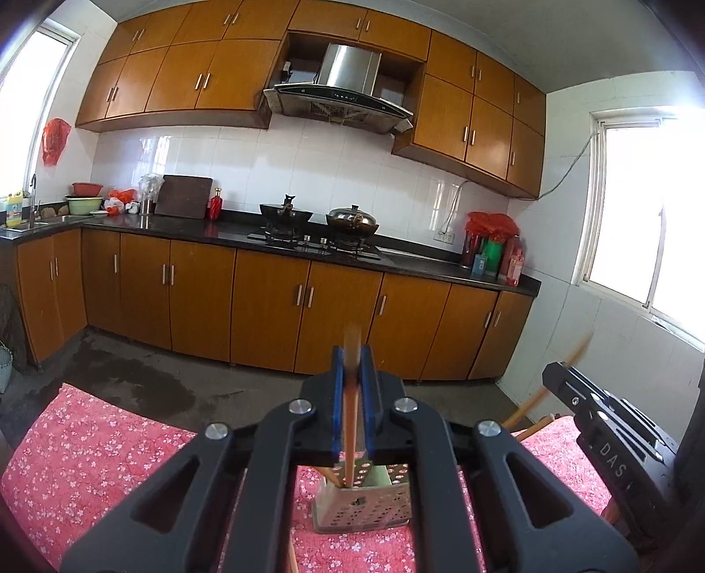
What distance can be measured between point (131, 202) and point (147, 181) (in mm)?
218

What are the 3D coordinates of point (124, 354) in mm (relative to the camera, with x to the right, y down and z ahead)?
(-1400, 411, 1196)

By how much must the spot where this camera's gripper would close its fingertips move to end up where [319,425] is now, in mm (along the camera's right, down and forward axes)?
(-9, 6, -58)

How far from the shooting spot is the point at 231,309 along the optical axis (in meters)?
1.33

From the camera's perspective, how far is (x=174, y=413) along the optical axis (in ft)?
3.23

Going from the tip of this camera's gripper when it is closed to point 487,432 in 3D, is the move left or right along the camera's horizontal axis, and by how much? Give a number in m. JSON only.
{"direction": "right", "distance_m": 0.040}

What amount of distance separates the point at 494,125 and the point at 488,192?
0.65 m

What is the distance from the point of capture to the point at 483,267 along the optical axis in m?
1.80

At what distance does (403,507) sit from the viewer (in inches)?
9.19

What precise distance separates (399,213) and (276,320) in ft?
3.79

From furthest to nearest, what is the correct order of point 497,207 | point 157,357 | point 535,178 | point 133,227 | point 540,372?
1. point 497,207
2. point 535,178
3. point 540,372
4. point 157,357
5. point 133,227

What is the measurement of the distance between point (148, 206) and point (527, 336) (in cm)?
290.5

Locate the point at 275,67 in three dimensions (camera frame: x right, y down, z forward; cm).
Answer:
(-45.8, -133.3, 118.5)

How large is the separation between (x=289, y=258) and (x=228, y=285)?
0.35m

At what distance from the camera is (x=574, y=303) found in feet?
4.21

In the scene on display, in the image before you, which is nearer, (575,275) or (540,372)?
(575,275)

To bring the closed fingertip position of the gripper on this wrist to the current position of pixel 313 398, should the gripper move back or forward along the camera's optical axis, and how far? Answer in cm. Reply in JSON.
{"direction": "back", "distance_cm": 4.5}

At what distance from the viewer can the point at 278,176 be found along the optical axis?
169.4cm

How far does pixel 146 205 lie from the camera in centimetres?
147.6

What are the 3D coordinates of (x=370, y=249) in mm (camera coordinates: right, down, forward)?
(123, -244, 1718)

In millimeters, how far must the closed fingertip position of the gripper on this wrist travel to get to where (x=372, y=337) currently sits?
1405

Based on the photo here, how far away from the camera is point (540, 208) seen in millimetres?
1633

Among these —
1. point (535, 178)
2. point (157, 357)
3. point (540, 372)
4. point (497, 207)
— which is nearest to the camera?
point (157, 357)

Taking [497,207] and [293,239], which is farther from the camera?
[497,207]

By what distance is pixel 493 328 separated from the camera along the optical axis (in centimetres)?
163.4

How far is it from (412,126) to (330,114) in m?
0.52

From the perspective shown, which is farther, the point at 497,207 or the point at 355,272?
the point at 497,207
